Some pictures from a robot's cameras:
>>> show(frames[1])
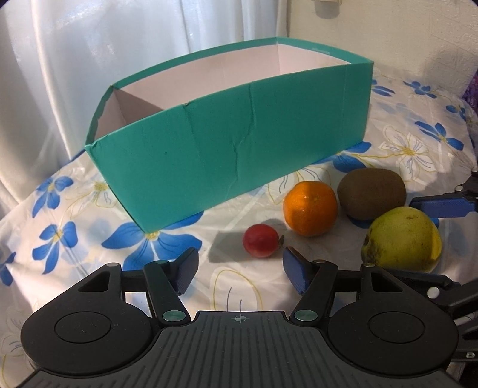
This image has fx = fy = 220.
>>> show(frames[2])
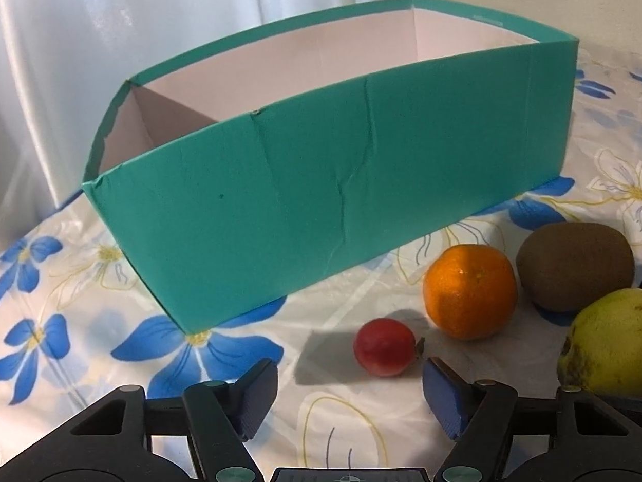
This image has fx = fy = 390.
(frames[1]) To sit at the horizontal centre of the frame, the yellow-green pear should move left.
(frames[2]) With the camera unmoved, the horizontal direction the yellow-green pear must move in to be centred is left.
